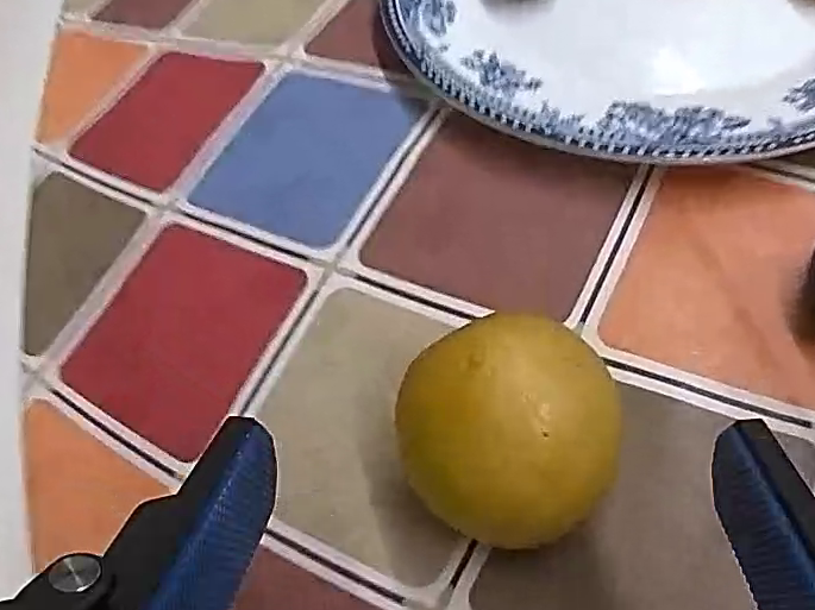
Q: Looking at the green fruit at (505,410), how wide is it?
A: about 1.8 inches
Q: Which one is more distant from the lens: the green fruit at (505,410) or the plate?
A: the plate
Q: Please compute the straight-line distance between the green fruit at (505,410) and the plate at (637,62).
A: about 5.7 inches
